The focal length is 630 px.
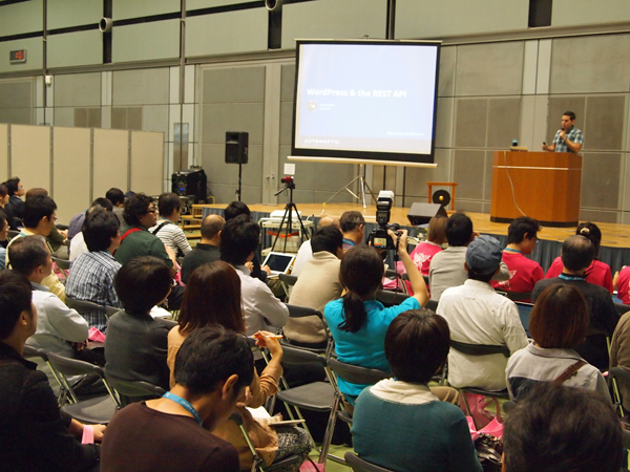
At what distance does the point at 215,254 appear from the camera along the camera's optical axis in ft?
13.8

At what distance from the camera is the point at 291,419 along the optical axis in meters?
3.07

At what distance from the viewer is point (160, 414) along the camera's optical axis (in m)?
1.45

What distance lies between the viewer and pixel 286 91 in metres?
12.0

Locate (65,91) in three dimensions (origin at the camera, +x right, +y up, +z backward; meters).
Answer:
(-6.13, 3.55, -15.48)

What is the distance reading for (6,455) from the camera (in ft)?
5.74

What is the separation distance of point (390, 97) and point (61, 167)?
6390 millimetres

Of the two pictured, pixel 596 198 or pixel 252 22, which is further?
pixel 252 22

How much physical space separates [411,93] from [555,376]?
7256mm

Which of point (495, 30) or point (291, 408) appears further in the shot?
point (495, 30)

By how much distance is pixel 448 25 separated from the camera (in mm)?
9875

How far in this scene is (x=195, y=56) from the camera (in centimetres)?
1319

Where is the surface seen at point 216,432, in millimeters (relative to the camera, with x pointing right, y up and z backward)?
(-316, -633, -2025)

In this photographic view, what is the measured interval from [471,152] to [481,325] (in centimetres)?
746

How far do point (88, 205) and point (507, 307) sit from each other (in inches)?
419

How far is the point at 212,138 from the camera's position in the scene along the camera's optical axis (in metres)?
13.2

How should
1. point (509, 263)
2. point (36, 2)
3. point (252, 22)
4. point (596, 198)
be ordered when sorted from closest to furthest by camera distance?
point (509, 263), point (596, 198), point (252, 22), point (36, 2)

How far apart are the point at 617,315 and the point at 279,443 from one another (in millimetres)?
2099

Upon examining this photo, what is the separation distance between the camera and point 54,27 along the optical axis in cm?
1539

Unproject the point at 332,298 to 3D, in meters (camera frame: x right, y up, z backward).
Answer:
(0.10, -0.35, -3.57)

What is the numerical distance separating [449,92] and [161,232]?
249 inches

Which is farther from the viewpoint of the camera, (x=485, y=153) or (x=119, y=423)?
(x=485, y=153)

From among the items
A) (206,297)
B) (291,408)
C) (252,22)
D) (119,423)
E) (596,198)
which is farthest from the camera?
(252,22)
